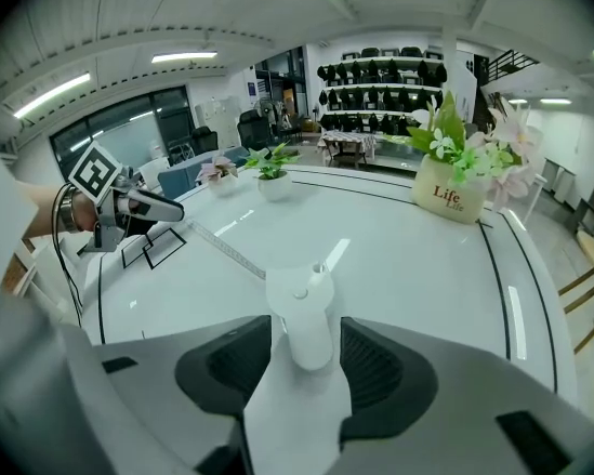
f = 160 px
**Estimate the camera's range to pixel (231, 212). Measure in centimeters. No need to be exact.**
29 centimeters.

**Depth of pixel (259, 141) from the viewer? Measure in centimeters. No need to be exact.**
204 centimeters.

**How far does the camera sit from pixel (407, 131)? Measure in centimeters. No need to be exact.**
198 centimeters.

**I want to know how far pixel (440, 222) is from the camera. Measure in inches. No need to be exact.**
8 inches.

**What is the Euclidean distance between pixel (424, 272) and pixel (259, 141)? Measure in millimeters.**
2434 millimeters.

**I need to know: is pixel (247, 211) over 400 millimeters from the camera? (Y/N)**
N.

